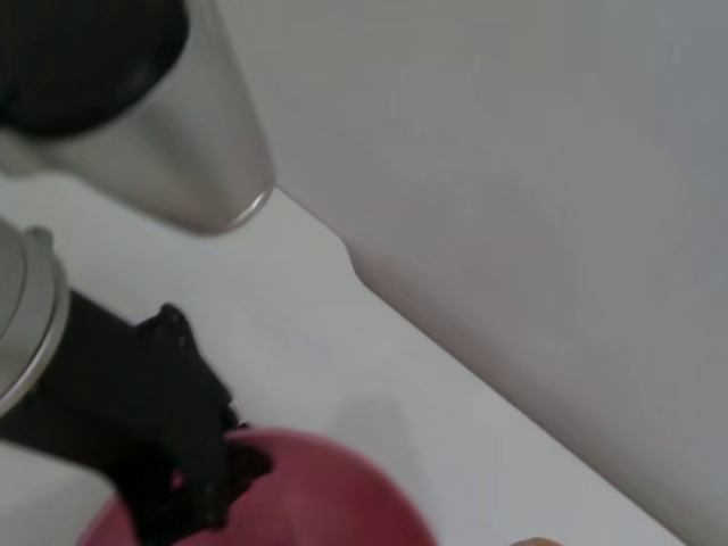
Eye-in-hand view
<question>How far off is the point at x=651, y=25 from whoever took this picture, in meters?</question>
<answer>0.324 meters</answer>
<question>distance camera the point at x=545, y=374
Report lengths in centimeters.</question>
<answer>49.2 centimeters</answer>
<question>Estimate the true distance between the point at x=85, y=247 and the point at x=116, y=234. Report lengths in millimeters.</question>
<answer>25 millimeters</answer>
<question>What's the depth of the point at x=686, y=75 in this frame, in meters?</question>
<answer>0.324 meters</answer>
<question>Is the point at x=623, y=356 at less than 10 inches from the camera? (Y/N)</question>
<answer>N</answer>
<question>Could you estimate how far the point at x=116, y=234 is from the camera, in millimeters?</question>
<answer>528 millimeters</answer>
